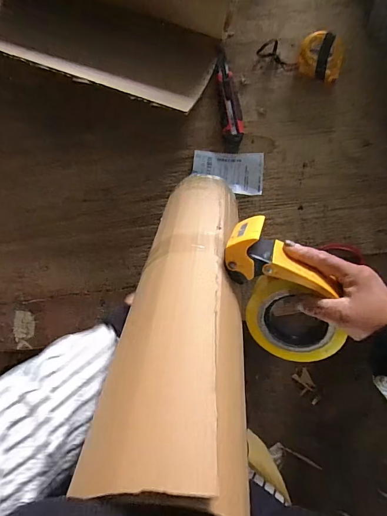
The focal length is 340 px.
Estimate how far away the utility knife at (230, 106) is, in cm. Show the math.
Edges: (223, 47), (234, 153)
Actual span across the view ≈ 19.4 cm
Apparent span = sqrt((234 - 223)^2 + (153 - 47)^2) = 107 px
Distance = focal length * actual span / apparent span = 340 * 19.4 / 107 = 61.6 cm
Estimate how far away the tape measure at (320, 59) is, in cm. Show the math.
Edges: (323, 30), (323, 81)
Actual span across the view ≈ 9.1 cm
Apparent span = 81 - 30 = 51 px
Distance = focal length * actual span / apparent span = 340 * 9.1 / 51 = 60.7 cm
